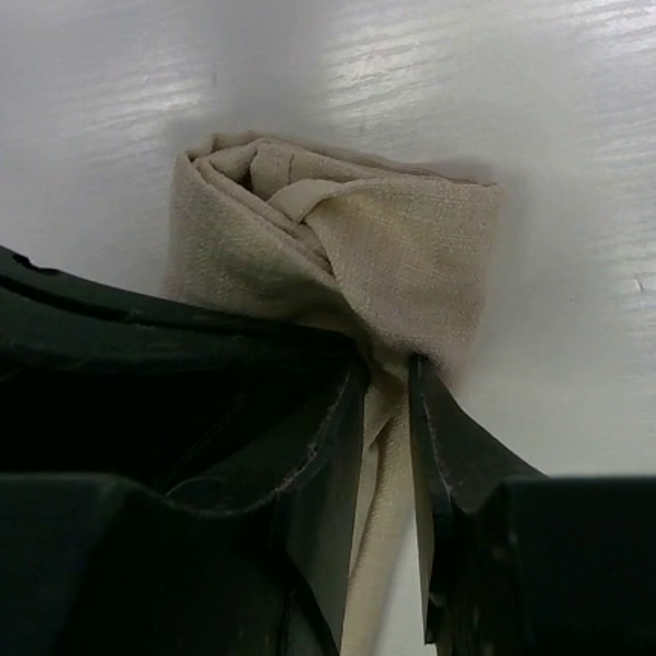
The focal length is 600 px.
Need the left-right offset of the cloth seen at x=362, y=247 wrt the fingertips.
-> left by 0.005 m
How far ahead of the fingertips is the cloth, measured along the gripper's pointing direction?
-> 0.019 m
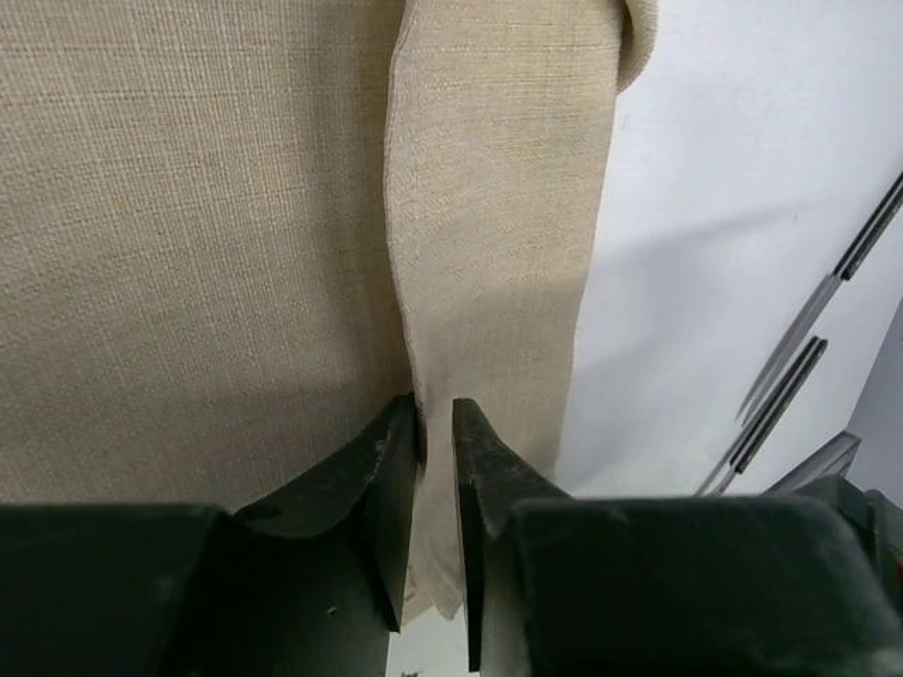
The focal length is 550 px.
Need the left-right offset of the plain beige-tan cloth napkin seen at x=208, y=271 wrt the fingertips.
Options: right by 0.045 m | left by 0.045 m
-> left by 0.045 m
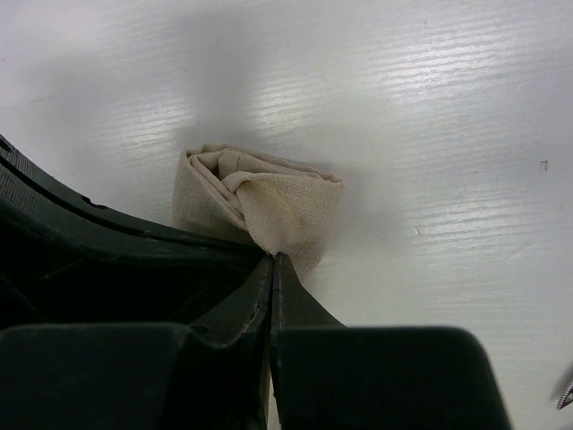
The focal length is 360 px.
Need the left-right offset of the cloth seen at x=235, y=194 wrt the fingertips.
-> left by 0.017 m
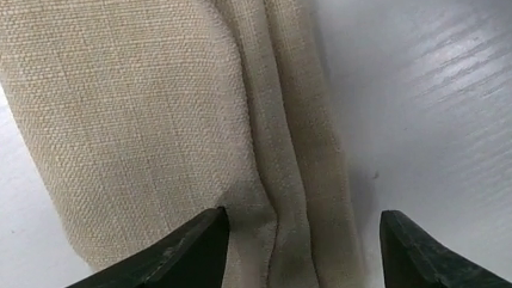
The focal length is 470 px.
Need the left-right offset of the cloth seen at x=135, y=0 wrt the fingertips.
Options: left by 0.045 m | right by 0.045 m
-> left by 0.045 m
